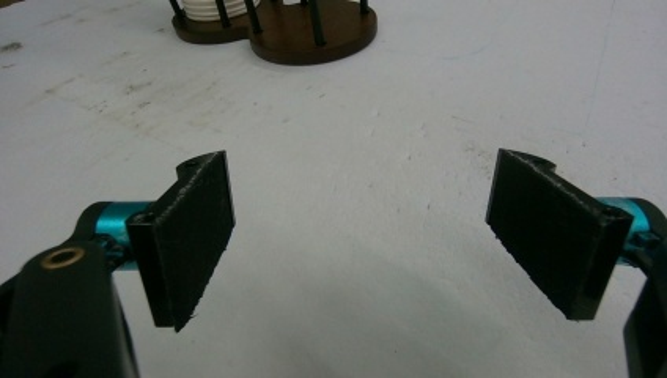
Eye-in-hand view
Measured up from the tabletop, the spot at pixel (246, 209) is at 0 inches.
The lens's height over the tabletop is 5 inches.
